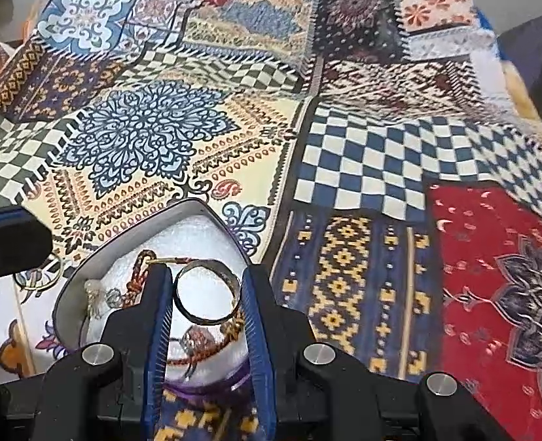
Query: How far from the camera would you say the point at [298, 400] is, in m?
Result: approx. 0.076 metres
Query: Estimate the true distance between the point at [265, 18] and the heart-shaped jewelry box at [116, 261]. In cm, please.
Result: approx. 51.4 centimetres
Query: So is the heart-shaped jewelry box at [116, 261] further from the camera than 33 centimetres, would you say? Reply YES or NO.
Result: NO
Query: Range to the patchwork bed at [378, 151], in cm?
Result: approx. 27.1 centimetres
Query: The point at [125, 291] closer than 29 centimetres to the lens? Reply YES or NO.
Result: YES
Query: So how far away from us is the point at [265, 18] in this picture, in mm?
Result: approx. 578 millimetres
